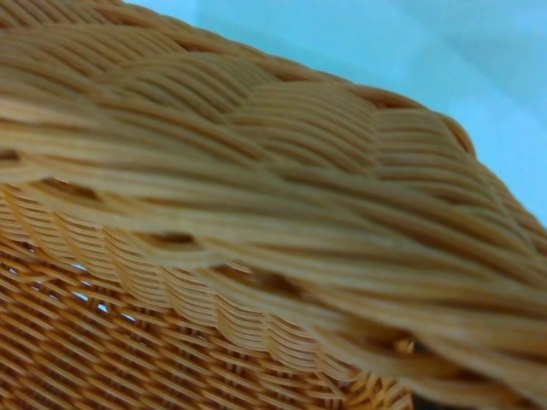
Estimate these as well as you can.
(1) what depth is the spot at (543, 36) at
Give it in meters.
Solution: It's about 0.242 m away.
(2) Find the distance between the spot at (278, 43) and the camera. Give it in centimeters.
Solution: The camera is 36.0 cm from the spot at (278, 43).
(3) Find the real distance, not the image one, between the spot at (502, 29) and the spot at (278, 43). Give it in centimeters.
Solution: About 15.3 cm apart.
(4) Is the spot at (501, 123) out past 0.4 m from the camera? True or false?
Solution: False
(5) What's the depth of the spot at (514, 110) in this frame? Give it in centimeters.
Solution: Close to 26.4 cm.
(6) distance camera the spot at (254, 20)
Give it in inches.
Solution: It's roughly 14.5 in from the lens.
